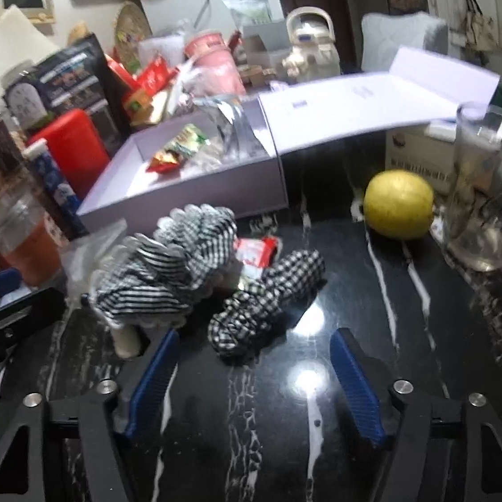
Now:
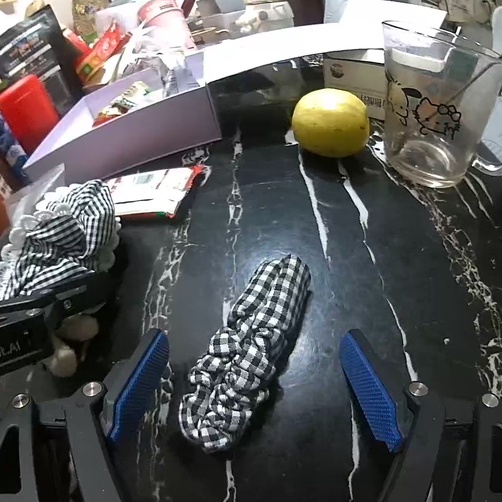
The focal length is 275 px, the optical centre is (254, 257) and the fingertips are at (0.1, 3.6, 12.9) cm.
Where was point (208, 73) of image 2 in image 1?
[277, 141]
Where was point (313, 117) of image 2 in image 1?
[387, 205]
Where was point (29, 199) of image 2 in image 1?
[89, 250]
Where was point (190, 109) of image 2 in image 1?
[260, 177]
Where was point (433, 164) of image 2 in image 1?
[483, 245]
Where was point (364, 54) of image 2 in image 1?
[426, 128]
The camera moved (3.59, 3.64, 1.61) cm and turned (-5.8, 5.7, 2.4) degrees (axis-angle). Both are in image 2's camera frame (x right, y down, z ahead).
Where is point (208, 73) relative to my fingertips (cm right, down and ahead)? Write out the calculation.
Match in image 1: (277, 141)
Lens distortion: too large to triangulate
Depth ≈ 21.8 cm
Right of the camera ≈ -4.4 cm
Down from the camera ≈ -17.6 cm
From the fingertips = (right, down, depth) - fingertips = (-4.4, -17.6, 21.8) - (0.1, 3.6, 12.9) = (-4.5, -21.2, 8.9) cm
Is that point where the fingertips would close? no
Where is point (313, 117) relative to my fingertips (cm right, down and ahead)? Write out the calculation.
Match in image 1: (387, 205)
Lens distortion: too large to triangulate
Depth ≈ 17.0 cm
Right of the camera ≈ 4.1 cm
Down from the camera ≈ -9.7 cm
From the fingertips = (right, down, depth) - fingertips = (4.1, -9.7, 17.0) - (0.1, 3.6, 12.9) = (4.0, -13.3, 4.1) cm
Is that point where the fingertips would close? no
